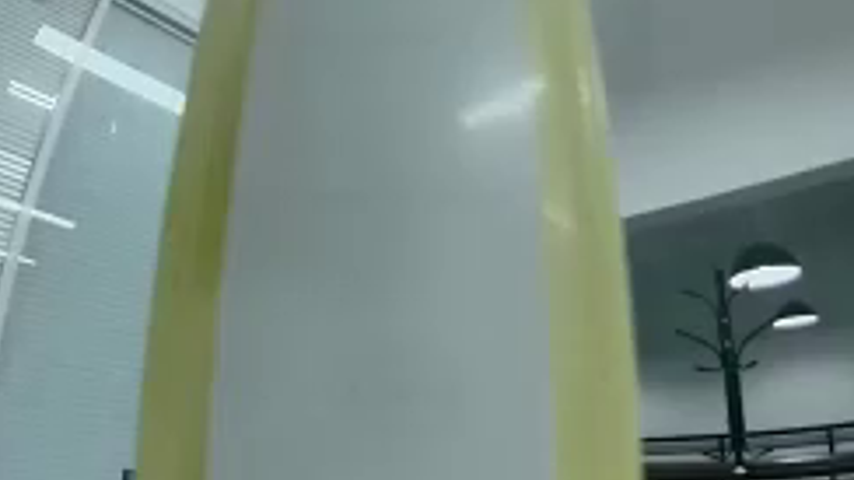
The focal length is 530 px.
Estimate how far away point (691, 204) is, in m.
2.266
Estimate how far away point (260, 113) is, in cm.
7.1
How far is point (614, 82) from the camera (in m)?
2.745
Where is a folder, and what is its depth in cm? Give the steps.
Location: (383, 268)
Edge pixels: (159, 261), (624, 261)
Span in pixels = 624 - 159 = 465 px
Real span ≈ 6.2 cm
Depth = focal length * real span / span in pixels = 530 * 6.2 / 465 = 7.1 cm
